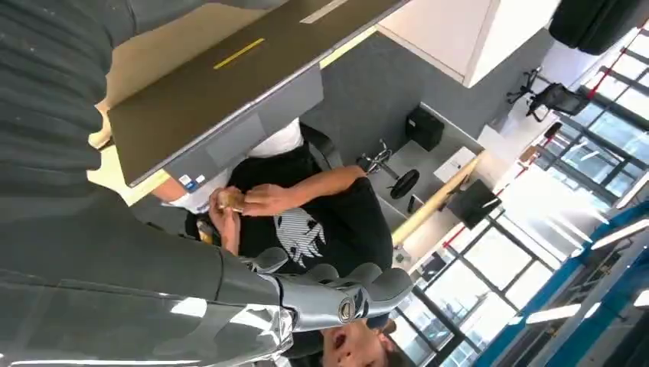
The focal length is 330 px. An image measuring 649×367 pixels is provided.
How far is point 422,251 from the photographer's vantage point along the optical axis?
2.963m

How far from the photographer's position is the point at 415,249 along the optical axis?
2.970m

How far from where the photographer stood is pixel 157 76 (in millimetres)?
475

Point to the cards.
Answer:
(229, 200)
